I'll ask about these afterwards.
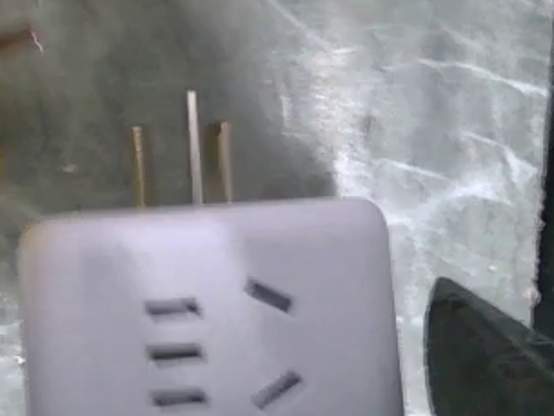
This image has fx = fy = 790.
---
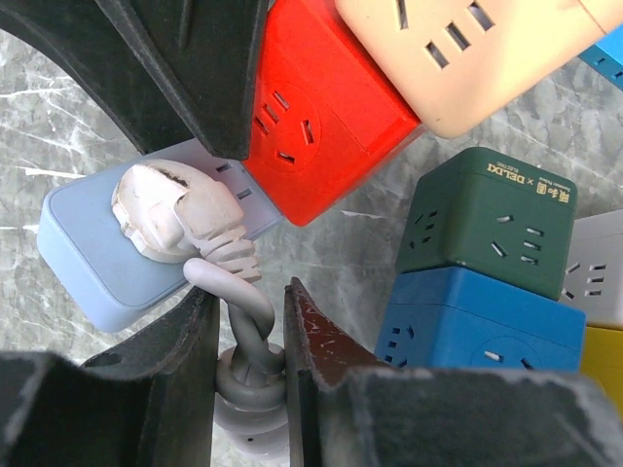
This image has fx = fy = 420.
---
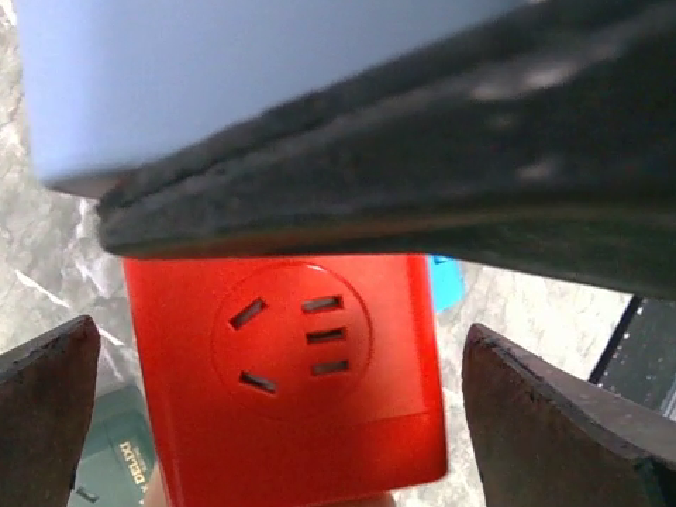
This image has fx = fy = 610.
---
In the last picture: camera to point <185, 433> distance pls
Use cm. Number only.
11.5
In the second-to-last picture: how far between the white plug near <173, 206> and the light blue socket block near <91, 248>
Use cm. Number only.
2.7
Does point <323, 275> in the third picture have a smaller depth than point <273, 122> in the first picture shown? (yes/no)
Yes.
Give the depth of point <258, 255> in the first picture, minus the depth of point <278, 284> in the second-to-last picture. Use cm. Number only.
-15.4
